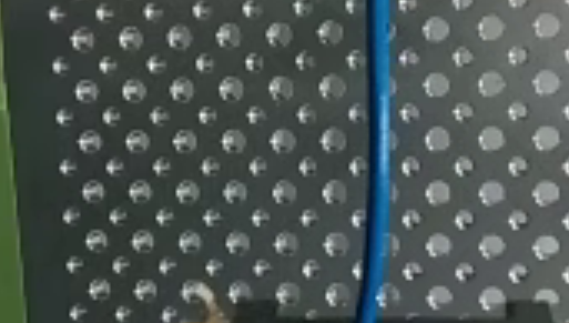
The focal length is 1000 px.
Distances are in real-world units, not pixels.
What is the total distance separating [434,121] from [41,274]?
6.90 inches

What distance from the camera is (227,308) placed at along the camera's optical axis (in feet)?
1.314

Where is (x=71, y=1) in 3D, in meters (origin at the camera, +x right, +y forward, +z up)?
(-0.082, 0.406, 0.062)

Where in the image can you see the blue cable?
(380, 124)

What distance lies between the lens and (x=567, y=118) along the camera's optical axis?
354 mm

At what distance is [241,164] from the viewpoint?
1.288ft

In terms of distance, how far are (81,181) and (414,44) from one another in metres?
0.146

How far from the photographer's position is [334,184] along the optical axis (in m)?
0.383

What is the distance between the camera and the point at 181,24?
0.394 m

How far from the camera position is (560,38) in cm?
35.2

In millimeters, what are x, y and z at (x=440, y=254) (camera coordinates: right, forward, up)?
(59, 373, -35)

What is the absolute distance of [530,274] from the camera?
363 millimetres

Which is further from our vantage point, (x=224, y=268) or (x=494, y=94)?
(x=224, y=268)

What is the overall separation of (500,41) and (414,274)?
0.094 metres

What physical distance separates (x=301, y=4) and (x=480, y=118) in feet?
0.263

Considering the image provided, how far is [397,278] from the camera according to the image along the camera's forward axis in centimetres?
37.8
